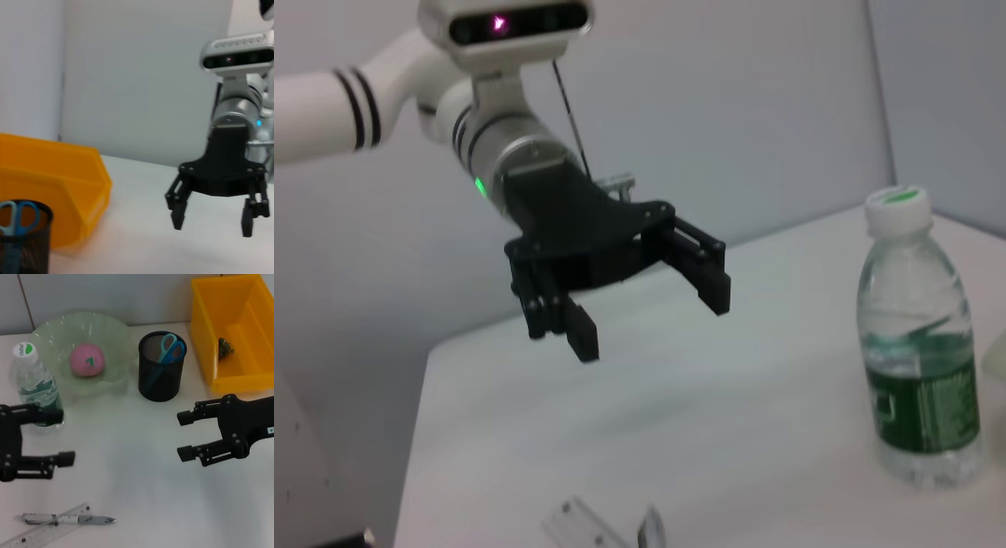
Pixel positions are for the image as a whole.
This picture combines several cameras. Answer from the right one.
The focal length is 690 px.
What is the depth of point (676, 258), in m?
0.362
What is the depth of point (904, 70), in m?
0.777
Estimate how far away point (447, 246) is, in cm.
79.5
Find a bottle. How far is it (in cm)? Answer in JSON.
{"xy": [914, 378], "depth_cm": 38.3}
